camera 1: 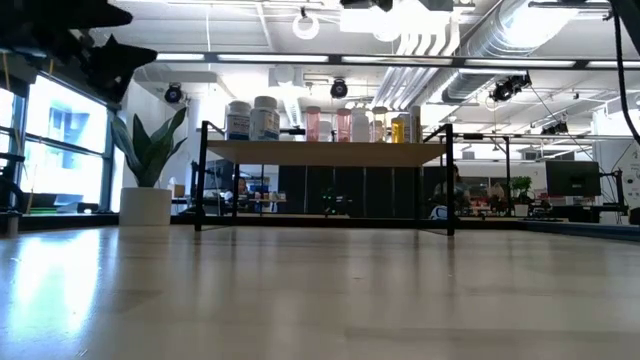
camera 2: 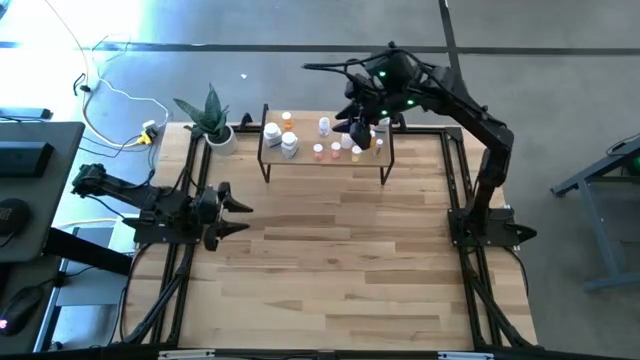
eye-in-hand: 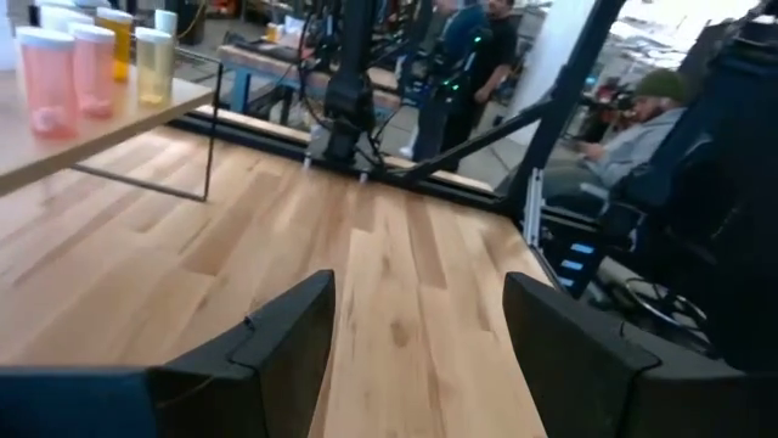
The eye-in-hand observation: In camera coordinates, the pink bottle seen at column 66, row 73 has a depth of 24.2 centimeters.
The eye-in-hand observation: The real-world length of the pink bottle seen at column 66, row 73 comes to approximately 6.5 centimeters.
